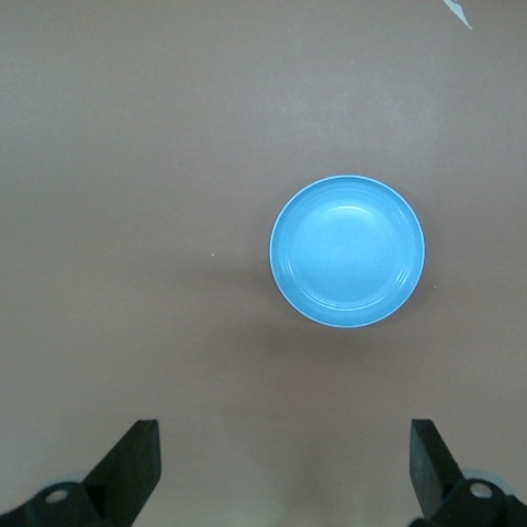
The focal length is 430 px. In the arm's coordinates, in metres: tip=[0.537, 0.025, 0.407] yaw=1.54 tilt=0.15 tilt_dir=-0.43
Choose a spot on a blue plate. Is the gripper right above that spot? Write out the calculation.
Blue plate: pixel (347, 238)
Spot straight below the gripper: (323, 246)
Offset right in the picture ≈ 0.033 m
Offset up in the picture ≈ 0.010 m
Picture right, in the arm's axes = (cos(yaw), sin(yaw)) = (cos(1.54), sin(1.54)) = (0.031, 1.000)
Picture up, in the arm's axes = (-sin(yaw), cos(yaw)) = (-1.000, 0.031)
Move = offset right × picture right + offset up × picture up = 0.033 × (0.031, 1.000) + 0.010 × (-1.000, 0.031) = (-0.009, 0.033) m
Target = tip + move = (0.537, 0.025) + (-0.009, 0.033) = (0.528, 0.058) m
Distance to move = √((-0.009)² + 0.033²) = 0.034 m
Lined up (within 0.02 m)? 0.034 ≥ 0.02, so no
